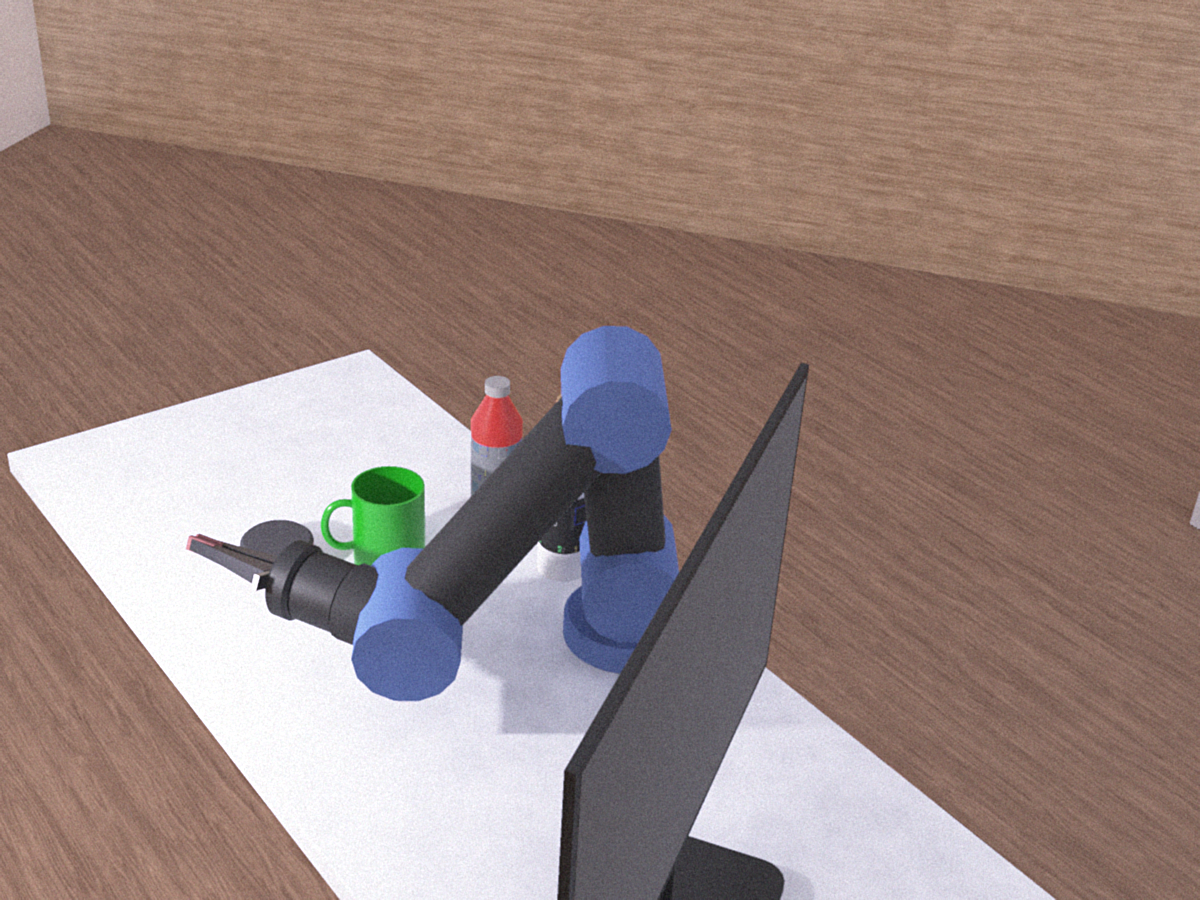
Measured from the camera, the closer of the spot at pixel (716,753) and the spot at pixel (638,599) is the spot at pixel (716,753).
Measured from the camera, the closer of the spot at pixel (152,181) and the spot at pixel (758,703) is the spot at pixel (758,703).
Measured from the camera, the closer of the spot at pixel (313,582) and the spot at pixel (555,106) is the spot at pixel (313,582).
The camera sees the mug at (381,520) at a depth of 174 centimeters.
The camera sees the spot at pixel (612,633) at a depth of 164 centimeters.
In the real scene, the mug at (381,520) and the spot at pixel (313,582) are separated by 20 centimeters, point to point.
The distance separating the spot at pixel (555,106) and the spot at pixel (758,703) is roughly 300 centimeters.
